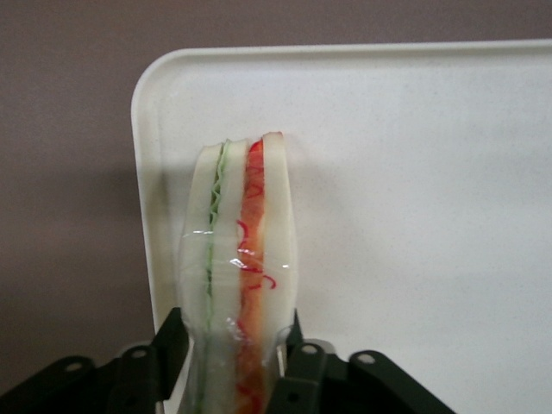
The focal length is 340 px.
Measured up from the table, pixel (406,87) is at 0.0 cm.
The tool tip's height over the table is 4.9 cm.
